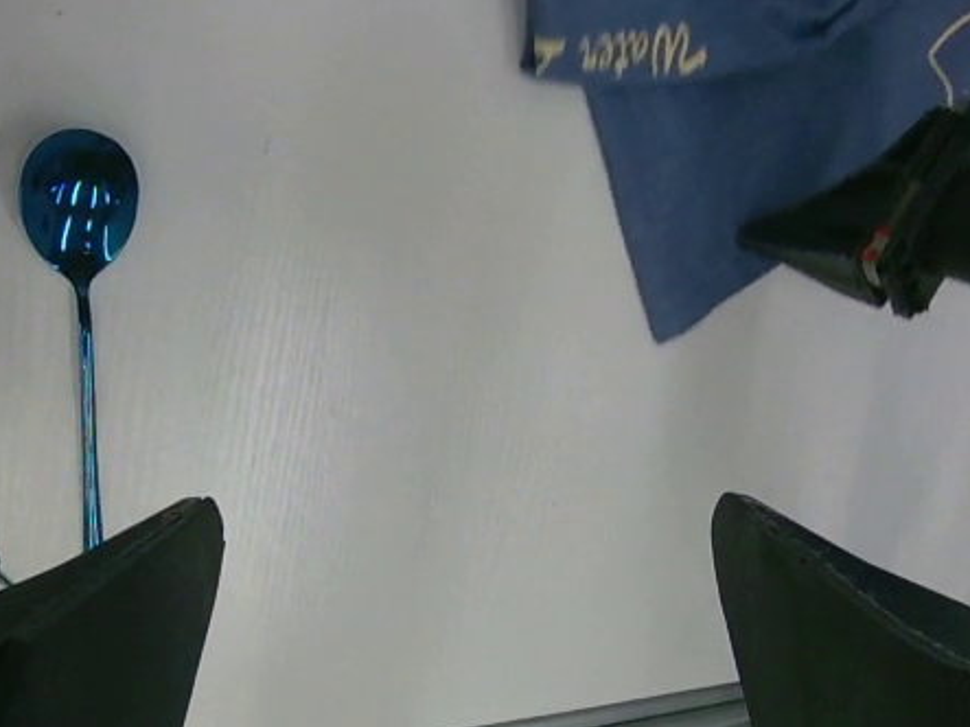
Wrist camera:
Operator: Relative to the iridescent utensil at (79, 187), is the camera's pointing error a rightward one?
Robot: Yes
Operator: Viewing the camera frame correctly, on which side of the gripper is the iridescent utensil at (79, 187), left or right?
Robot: Left
